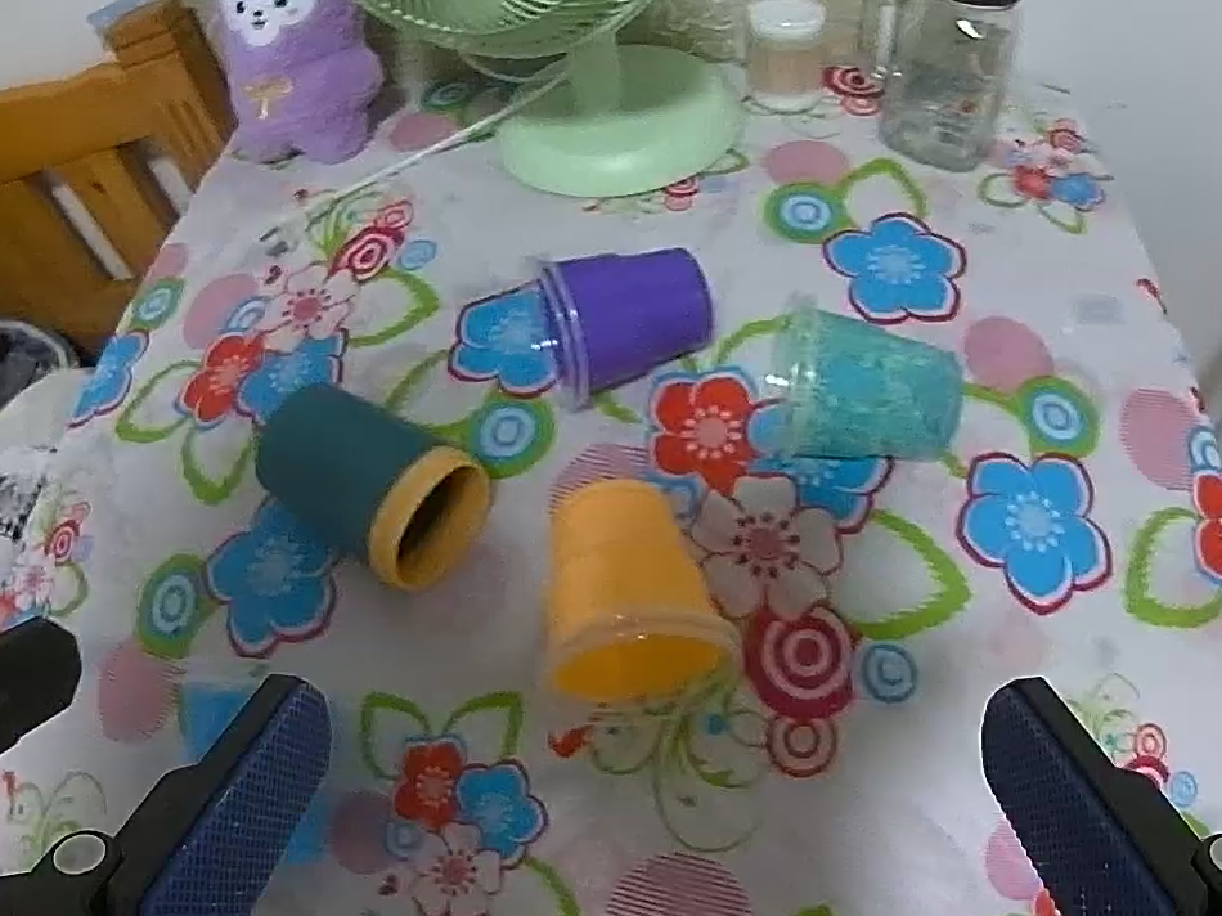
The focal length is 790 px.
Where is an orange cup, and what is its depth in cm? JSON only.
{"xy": [633, 627], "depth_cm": 26.5}
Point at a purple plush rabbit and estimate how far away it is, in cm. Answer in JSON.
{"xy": [305, 75], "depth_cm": 49.3}
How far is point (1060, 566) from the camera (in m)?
0.335
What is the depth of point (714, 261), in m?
0.455
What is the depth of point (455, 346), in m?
0.438
